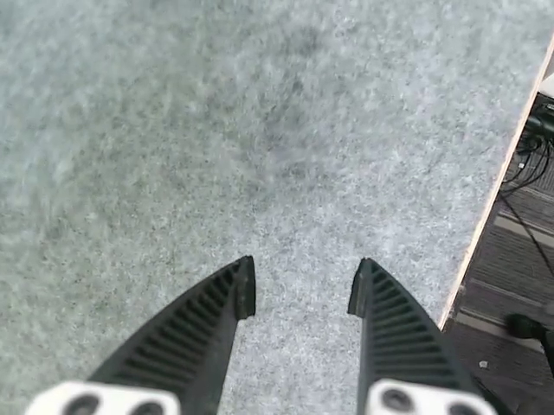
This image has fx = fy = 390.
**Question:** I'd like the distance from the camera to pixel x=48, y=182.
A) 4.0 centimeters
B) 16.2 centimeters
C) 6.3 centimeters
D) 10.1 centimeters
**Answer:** B)

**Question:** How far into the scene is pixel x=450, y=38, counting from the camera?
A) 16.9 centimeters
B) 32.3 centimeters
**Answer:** A)

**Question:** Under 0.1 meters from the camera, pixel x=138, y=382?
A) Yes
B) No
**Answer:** A)

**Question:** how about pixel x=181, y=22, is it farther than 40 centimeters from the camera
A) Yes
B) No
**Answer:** B)

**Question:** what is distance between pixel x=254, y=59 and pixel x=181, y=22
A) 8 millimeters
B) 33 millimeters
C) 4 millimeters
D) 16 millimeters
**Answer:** B)

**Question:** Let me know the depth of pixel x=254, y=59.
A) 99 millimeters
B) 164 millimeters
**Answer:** B)

